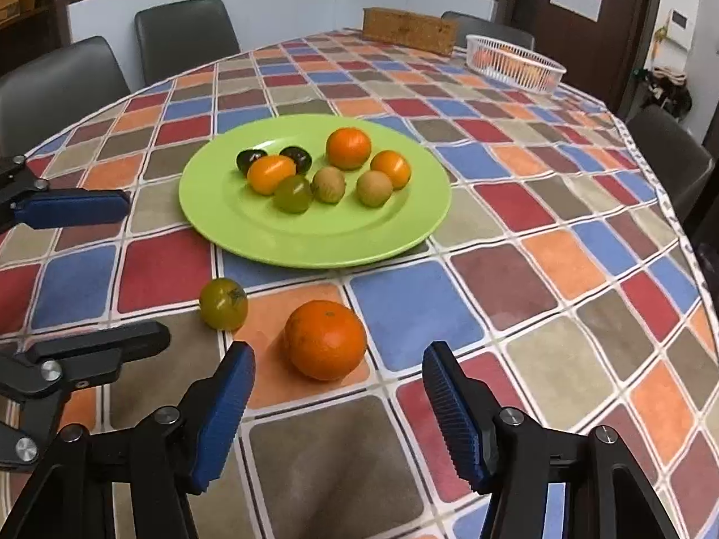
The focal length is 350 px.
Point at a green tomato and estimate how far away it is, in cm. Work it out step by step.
Position in the image: (294, 191)
Edge pixels: (274, 194), (312, 194)
Size in pixels = 312 - 274 = 38 px
Physical size ≈ 2.8 cm
Depth = focal length * physical size / size in pixels = 350 * 2.8 / 38 = 25.8 cm
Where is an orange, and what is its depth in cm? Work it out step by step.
Position in the image: (325, 342)
Edge pixels: (298, 307), (350, 371)
Size in pixels = sqrt((350 - 298)^2 + (371 - 307)^2) = 82 px
Physical size ≈ 3.9 cm
Depth = focal length * physical size / size in pixels = 350 * 3.9 / 82 = 16.6 cm
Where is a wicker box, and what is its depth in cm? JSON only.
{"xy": [385, 25], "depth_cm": 79.9}
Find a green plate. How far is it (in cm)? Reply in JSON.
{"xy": [344, 234], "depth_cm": 23.8}
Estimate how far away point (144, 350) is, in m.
0.114
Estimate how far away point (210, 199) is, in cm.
25.1
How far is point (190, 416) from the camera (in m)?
0.080
